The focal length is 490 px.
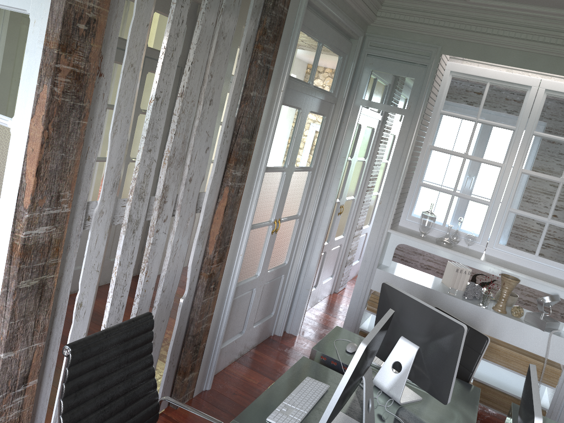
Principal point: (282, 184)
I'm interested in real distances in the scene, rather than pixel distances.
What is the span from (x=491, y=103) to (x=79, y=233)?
3.37 meters

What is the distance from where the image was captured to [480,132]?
4.04 meters

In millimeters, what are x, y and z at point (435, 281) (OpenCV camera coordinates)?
(1307, 826, 4156)

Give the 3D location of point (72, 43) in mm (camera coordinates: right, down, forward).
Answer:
(-687, -464, 1603)

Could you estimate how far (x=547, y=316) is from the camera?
3709mm

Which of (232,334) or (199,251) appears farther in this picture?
(232,334)

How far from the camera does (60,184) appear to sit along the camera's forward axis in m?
1.73

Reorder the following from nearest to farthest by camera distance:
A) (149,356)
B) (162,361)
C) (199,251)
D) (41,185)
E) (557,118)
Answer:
(41,185) < (149,356) < (199,251) < (162,361) < (557,118)

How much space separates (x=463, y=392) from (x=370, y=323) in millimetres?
1742

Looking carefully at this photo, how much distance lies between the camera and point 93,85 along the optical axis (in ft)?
5.67

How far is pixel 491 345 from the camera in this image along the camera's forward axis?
12.2ft

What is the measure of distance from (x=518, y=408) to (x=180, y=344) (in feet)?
6.21

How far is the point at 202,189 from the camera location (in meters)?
5.26

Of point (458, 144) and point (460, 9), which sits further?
point (458, 144)

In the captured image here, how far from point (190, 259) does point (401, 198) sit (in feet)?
6.72

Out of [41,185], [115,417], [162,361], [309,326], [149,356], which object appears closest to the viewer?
[41,185]

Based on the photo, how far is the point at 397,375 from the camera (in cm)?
234

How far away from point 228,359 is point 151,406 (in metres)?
1.68

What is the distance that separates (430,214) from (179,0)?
108 inches

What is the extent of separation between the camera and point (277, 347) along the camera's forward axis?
4.13m

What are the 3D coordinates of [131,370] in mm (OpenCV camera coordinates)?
(-582, 720, 1885)

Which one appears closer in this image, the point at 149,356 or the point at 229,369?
the point at 149,356

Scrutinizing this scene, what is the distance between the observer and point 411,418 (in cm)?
223
